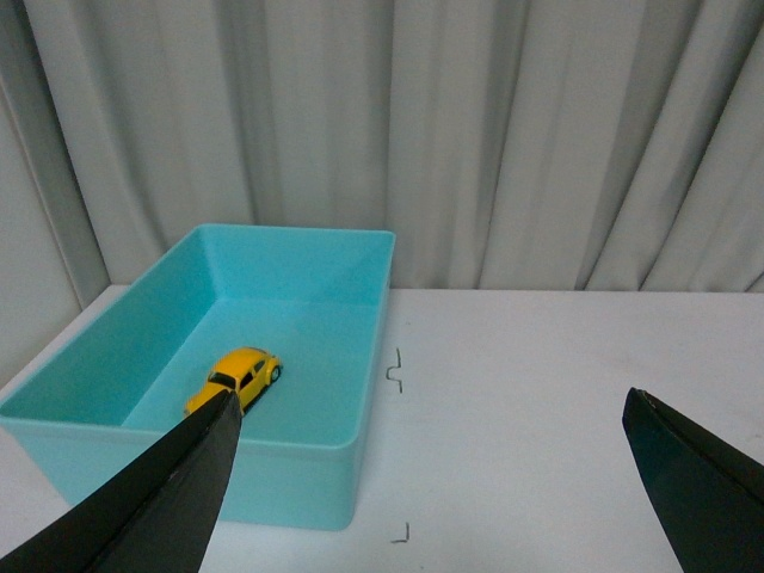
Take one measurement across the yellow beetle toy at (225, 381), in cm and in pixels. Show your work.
True size ≈ 4.7 cm
Opposite edges: (212, 367), (249, 405)
Apparent size = √((249 − 212)² + (405 − 367)²) = 53 px
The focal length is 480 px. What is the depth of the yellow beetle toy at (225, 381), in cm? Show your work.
Depth = focal length × true size / apparent size = 480 × 4.7 / 53 = 42.6 cm
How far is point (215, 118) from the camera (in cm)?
47.1
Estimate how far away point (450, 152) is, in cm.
48.7
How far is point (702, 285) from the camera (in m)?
0.580
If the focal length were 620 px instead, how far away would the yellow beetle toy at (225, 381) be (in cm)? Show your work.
Depth = focal length × true size / apparent size = 620 × 4.7 / 53 = 55.0 cm
